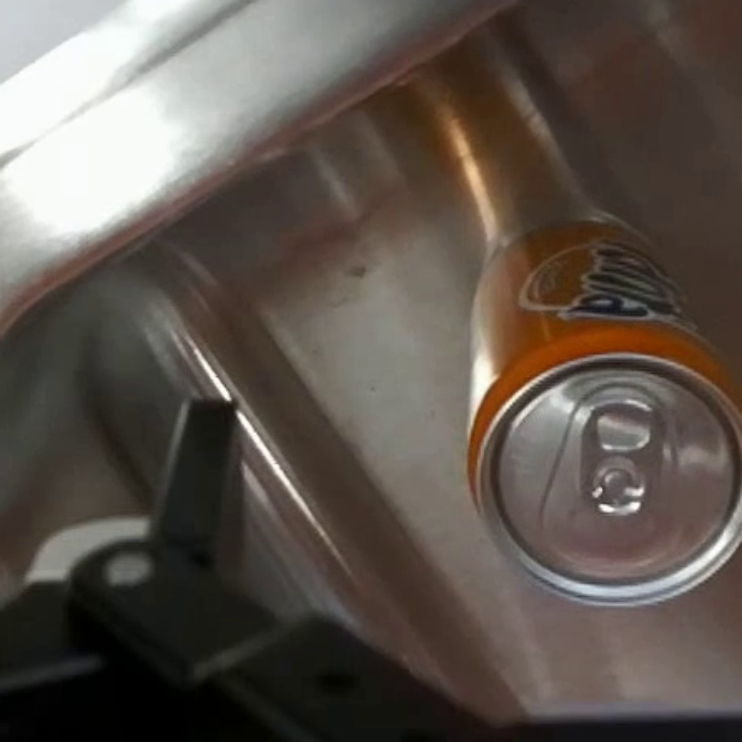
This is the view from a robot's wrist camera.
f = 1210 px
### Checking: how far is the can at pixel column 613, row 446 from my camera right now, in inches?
9.2 in or so.

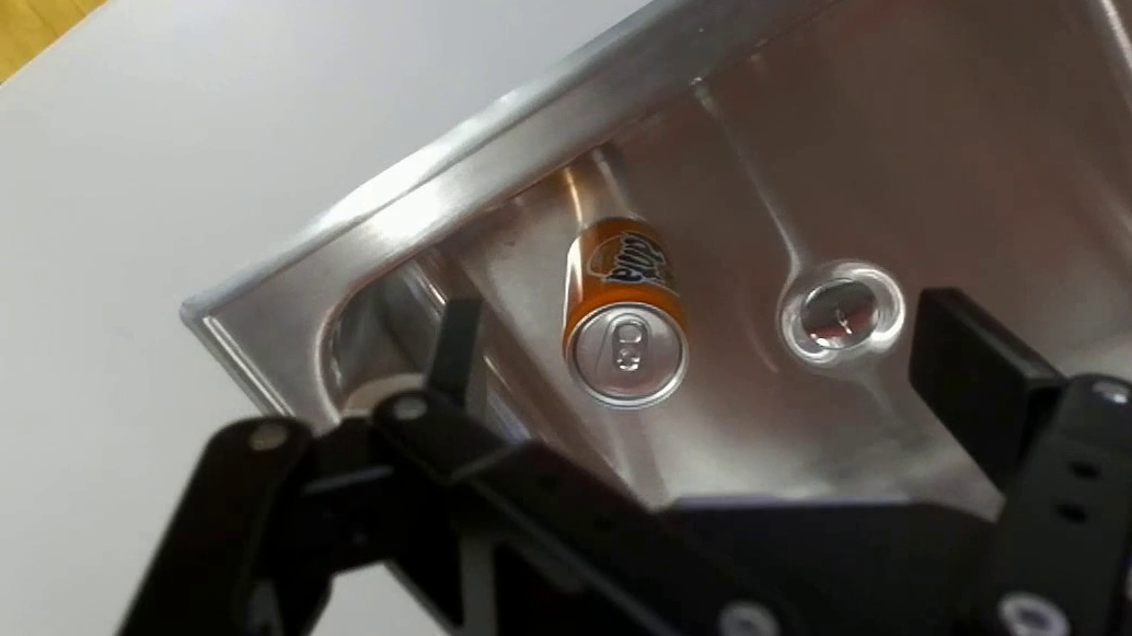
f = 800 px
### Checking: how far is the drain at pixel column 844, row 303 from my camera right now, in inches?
18.0 in or so.

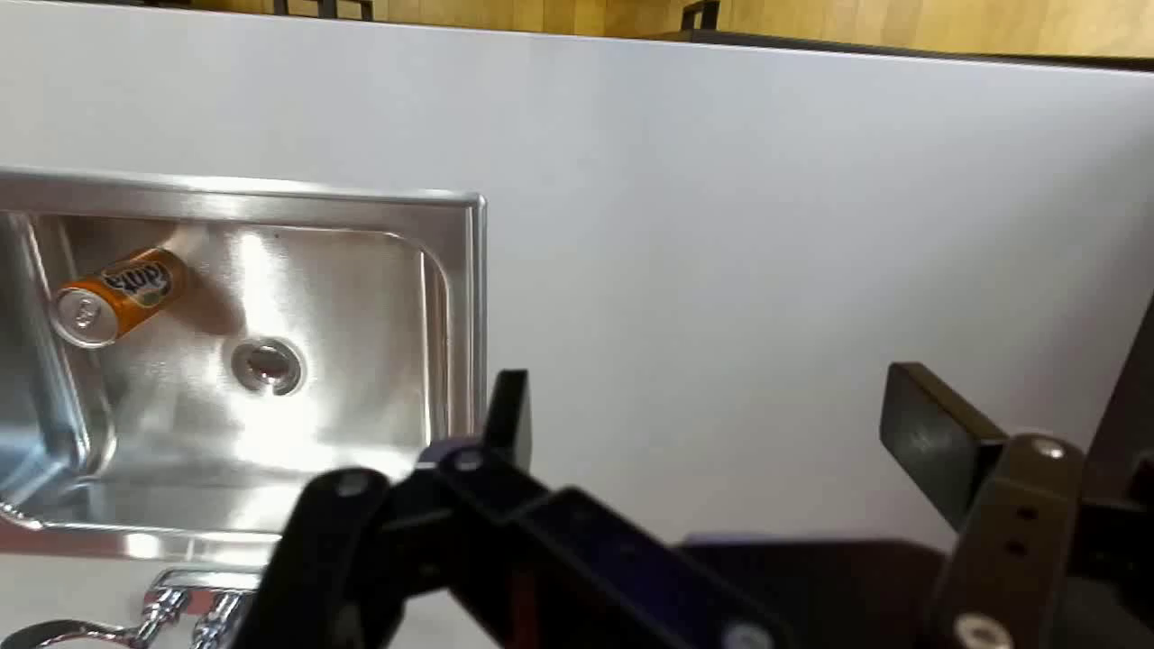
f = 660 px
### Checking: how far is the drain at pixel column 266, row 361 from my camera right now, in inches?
26.6 in or so.

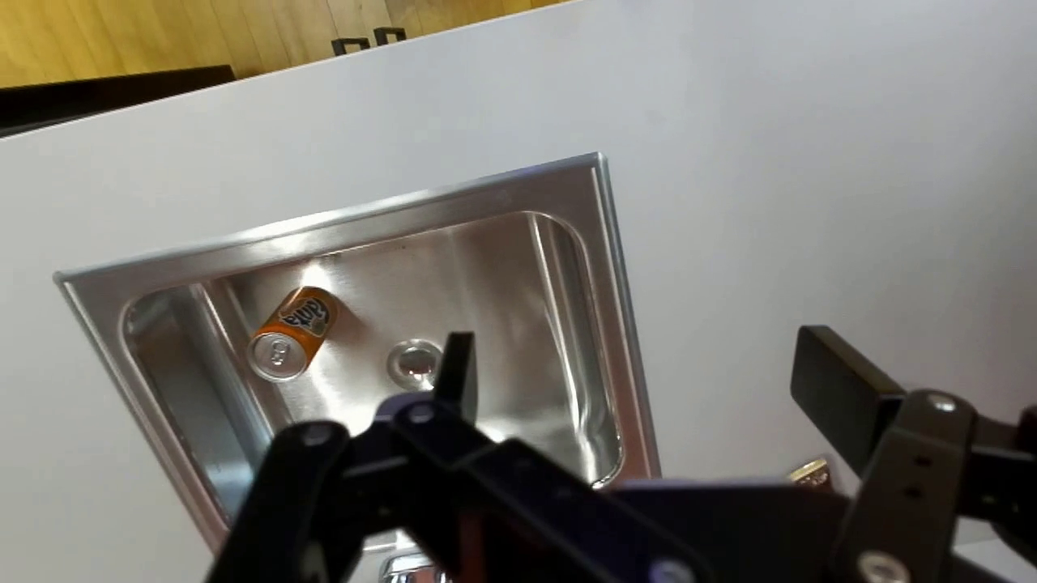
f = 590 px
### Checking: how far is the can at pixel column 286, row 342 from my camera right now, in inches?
21.5 in or so.

